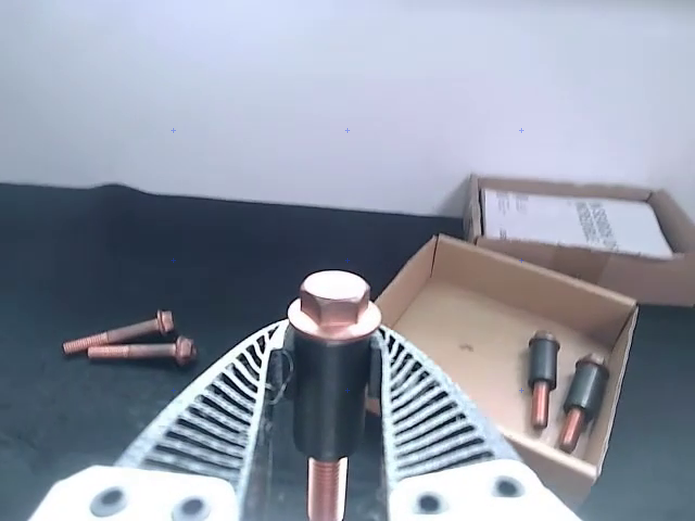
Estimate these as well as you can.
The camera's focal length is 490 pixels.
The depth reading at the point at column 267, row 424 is ten centimetres.
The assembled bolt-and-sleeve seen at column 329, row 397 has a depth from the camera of twelve centimetres.
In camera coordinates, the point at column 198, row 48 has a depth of forty-three centimetres.
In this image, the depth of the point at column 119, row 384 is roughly thirty-five centimetres.
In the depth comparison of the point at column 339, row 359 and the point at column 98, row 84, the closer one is the point at column 339, row 359.
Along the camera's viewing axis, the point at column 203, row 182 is fifty-one centimetres out.
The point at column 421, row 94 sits forty-three centimetres from the camera.
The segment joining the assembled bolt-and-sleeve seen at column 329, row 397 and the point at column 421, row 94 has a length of thirty-seven centimetres.
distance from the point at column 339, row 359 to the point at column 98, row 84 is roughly forty-four centimetres
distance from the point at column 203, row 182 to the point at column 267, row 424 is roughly forty-five centimetres
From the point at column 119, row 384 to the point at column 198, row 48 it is twenty-eight centimetres.
